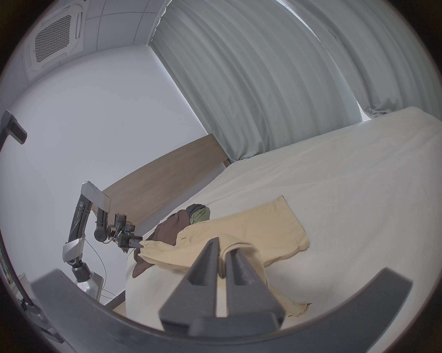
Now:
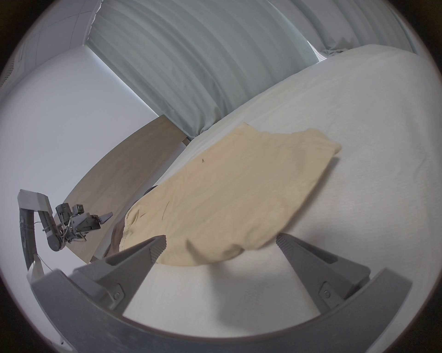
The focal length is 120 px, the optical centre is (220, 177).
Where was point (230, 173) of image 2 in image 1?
[264, 232]
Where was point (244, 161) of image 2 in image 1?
[273, 228]
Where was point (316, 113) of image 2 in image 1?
[325, 210]
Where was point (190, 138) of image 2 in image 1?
[230, 161]
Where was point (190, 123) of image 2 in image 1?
[234, 148]
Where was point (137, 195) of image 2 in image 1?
[174, 199]
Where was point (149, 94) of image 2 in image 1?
[203, 113]
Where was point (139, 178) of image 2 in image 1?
[180, 186]
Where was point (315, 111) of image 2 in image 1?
[326, 208]
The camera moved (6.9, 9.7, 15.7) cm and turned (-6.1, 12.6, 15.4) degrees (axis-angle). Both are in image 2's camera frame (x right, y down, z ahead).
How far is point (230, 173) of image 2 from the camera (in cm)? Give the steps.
In image 1: (264, 232)
Lens distortion: too large to triangulate
Depth ≈ 18.0 cm
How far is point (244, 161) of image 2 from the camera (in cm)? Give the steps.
In image 1: (273, 228)
Lens distortion: too large to triangulate
Depth ≈ 17.8 cm
